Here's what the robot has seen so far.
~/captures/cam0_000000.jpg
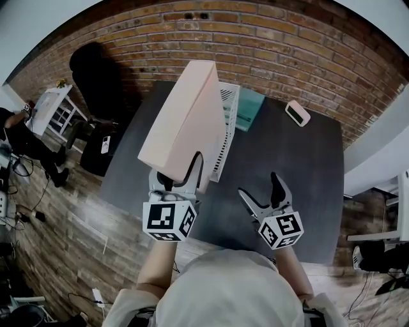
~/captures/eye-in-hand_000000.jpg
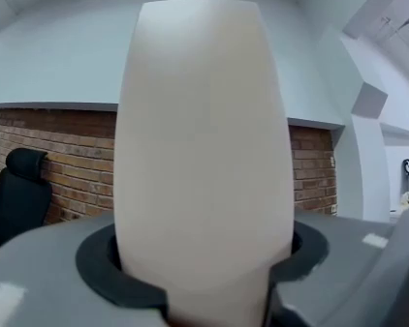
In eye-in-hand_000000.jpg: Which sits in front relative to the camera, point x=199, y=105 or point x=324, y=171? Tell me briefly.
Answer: Point x=199, y=105, by the look of it.
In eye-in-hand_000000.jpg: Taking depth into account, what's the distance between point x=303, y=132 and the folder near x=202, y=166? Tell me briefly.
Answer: Looks like 0.973 m.
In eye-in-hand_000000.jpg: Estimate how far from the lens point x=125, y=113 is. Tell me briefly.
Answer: About 0.059 m from the camera.
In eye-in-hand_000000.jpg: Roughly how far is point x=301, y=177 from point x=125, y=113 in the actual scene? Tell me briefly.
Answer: 0.928 m or so.
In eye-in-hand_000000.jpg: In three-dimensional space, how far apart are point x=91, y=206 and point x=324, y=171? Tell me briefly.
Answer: I'd say 1.332 m.
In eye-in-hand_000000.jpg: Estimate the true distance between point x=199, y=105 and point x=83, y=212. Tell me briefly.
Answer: approx 0.897 m
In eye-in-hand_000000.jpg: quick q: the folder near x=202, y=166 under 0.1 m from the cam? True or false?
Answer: True
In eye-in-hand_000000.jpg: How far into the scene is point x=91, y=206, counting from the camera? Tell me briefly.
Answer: That's 0.649 m.
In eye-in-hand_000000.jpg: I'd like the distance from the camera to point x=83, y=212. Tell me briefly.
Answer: The depth is 0.641 m.
